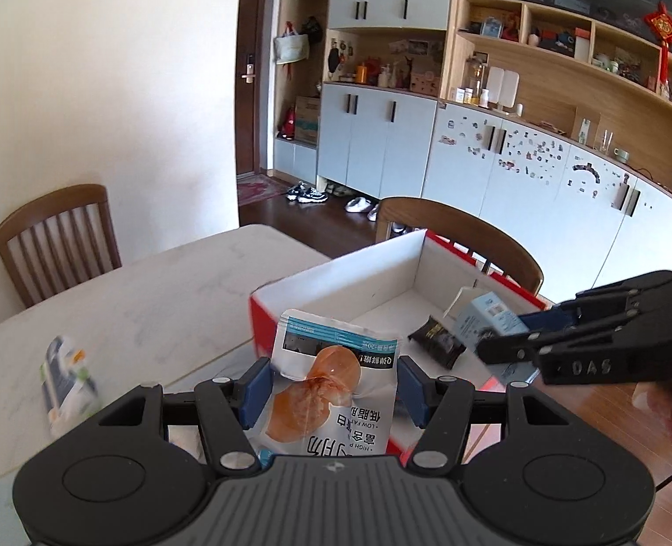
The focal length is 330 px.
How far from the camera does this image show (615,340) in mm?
107

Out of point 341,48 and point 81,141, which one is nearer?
point 81,141

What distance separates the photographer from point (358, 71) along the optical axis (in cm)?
217.6

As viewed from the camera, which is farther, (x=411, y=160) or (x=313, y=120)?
(x=313, y=120)

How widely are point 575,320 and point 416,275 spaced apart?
1.083ft

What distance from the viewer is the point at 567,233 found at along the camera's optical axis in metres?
1.461

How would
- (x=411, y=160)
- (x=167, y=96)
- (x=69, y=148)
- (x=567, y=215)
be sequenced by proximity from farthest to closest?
(x=411, y=160), (x=567, y=215), (x=167, y=96), (x=69, y=148)

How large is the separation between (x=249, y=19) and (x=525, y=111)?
2.423 metres

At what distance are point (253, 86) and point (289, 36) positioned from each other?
1.974ft

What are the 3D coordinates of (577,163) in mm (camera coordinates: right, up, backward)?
(1239, 578, -1281)

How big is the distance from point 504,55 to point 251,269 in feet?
6.840

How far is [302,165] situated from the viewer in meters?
2.811

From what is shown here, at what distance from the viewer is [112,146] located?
867 mm

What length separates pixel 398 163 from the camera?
6.909 feet

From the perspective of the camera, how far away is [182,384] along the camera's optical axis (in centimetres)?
33.8

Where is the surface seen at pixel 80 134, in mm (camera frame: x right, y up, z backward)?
(-828, 459, -754)

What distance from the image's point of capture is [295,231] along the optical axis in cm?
227.2

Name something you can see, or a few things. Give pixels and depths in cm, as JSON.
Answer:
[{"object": "white snack pouch", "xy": [333, 379], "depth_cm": 14.4}, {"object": "marble table", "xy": [162, 291], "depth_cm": 46.7}, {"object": "carton", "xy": [487, 322], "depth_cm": 20.3}, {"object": "red box", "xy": [338, 269], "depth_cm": 38.4}]
